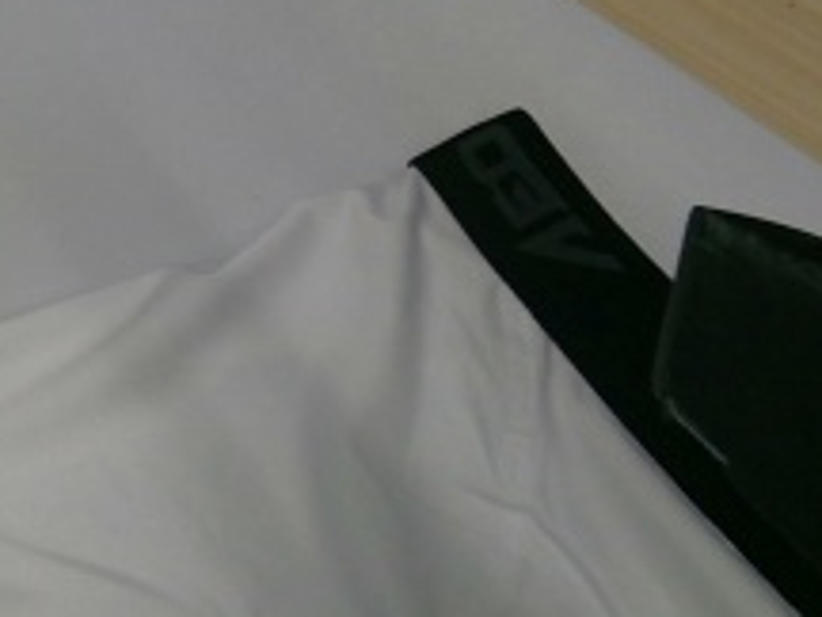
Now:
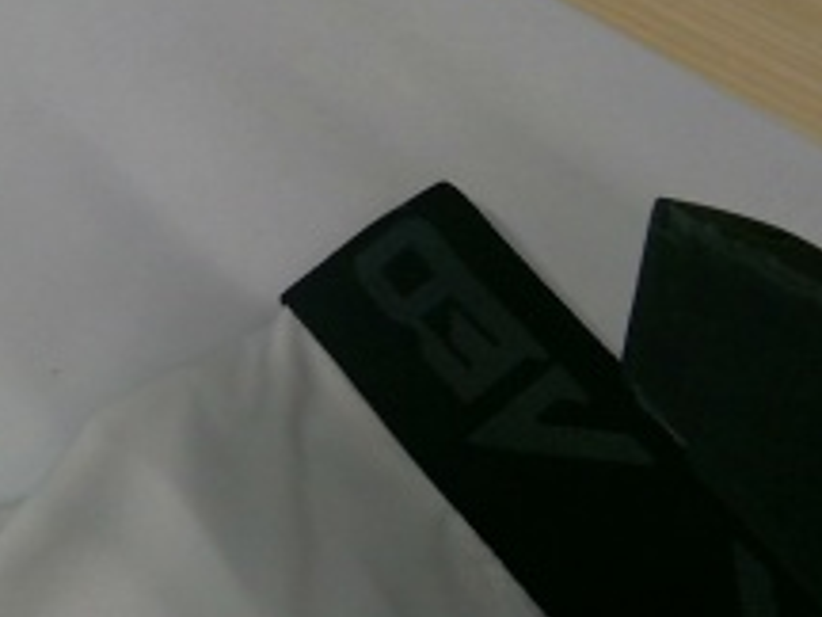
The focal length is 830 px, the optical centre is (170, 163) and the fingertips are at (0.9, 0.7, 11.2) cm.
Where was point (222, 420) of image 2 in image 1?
[371, 219]
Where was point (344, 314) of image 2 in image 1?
[450, 173]
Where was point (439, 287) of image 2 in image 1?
[508, 165]
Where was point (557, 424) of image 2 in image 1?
[572, 246]
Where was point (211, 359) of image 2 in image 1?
[364, 189]
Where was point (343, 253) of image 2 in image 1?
[453, 140]
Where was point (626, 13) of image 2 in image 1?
[654, 42]
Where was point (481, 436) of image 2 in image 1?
[525, 246]
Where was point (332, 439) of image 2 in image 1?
[435, 239]
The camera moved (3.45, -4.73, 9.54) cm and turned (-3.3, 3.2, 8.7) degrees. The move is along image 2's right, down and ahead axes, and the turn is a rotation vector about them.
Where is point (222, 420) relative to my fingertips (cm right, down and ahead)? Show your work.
Match in image 1: (371, 219)
Lens distortion: small
Corrected for the turn = (371, 219) rotated by (3.3, -3.2, -8.7) degrees = (325, 144)
Shift in y = 144 - 420 = -276 px
Pixels from centre = 144 - 163 = -19 px
Depth = (focal length × move down - pixels from centre × move ahead) / shift = (830 × (-4.73) - (-19) × 9.54) / (-276) = (-3925.9 - (-181.26)) / (-276) = -3744.64 / (-276) = 13.6 cm
Right of the camera = (x - centre x) × depth / focal length = (222 - 170) × 13.6 / 830 = 0.9 cm
Down from the camera = (y - centre y) × depth / focal length = (420 - 163) × 13.6 / 830 = 4.2 cm
Offset = (right, down, depth) - fingertips = (0.9, 4.2, 13.6) - (0.9, 0.7, 11.2) = (0.0, 3.5, 2.4) cm
If I closed now, would that point be between the fingertips? no
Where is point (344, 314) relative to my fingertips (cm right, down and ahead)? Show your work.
Match in image 1: (450, 173)
Lens distortion: small
Corrected for the turn = (450, 173) rotated by (3.3, -3.2, -8.7) degrees = (395, 87)
Shift in y = 87 - 314 = -227 px
Pixels from centre = 87 - 163 = -76 px
Depth = (focal length × move down - pixels from centre × move ahead) / shift = (830 × (-4.73) - (-76) × 9.54) / (-227) = (-3925.9 - (-725.04)) / (-227) = -3200.86 / (-227) = 14.1 cm
Right of the camera = (x - centre x) × depth / focal length = (344 - 170) × 14.1 / 830 = 3.0 cm
Down from the camera = (y - centre y) × depth / focal length = (314 - 163) × 14.1 / 830 = 2.6 cm
Offset = (right, down, depth) - fingertips = (3.0, 2.6, 14.1) - (0.9, 0.7, 11.2) = (2.1, 1.9, 2.9) cm
If I closed now, would that point be between the fingertips? no
